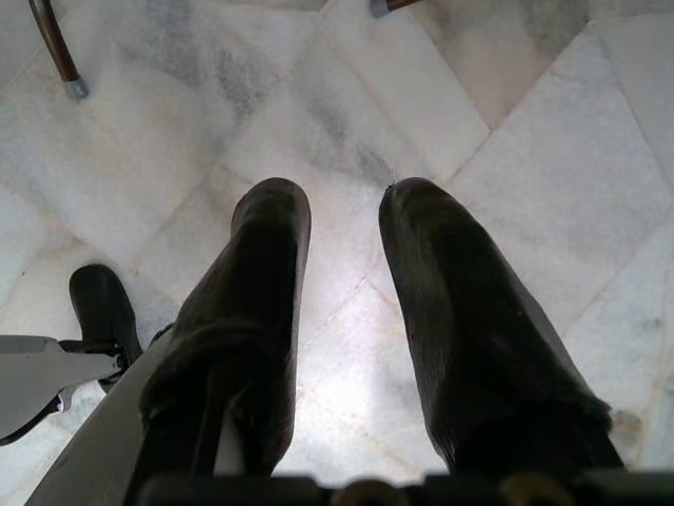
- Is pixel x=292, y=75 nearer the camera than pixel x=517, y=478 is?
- No
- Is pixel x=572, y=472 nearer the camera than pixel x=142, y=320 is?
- Yes
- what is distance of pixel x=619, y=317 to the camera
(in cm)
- 73.4 centimetres
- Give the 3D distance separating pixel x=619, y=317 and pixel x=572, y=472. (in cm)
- 81.3 centimetres
